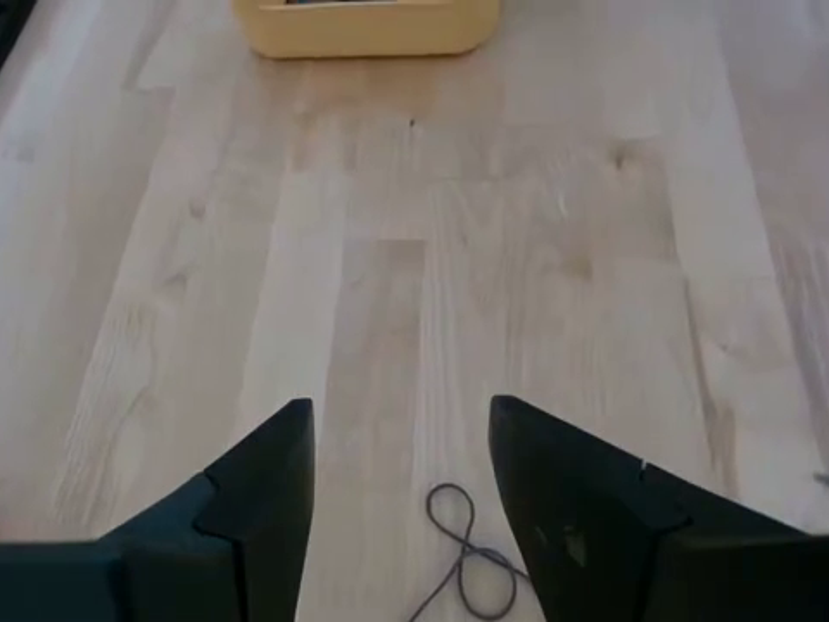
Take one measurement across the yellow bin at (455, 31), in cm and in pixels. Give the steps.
Actual span ≈ 17.0 cm
Opposite edges: (244, 29), (494, 29)
Span in pixels = 494 - 244 = 250 px
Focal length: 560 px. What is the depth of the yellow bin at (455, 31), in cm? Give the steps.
Depth = focal length × actual span / span in pixels = 560 × 17.0 / 250 = 38.1 cm
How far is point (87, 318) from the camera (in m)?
0.333
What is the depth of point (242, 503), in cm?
6.5
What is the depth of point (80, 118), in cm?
40.9
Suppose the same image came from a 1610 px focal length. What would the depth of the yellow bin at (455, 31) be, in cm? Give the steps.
Depth = focal length × actual span / span in pixels = 1610 × 17.0 / 250 = 109.5 cm
